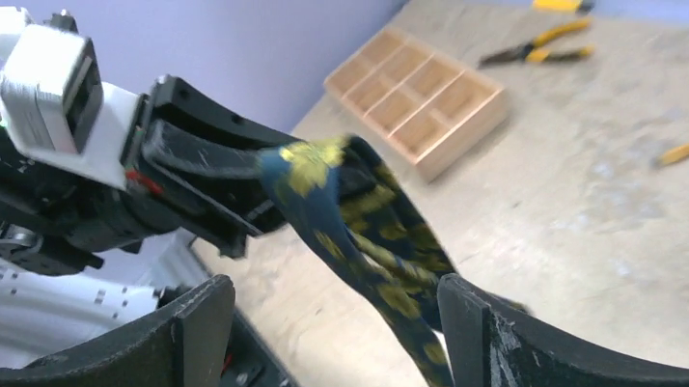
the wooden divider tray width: 16.1 cm
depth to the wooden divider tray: 69.2 cm
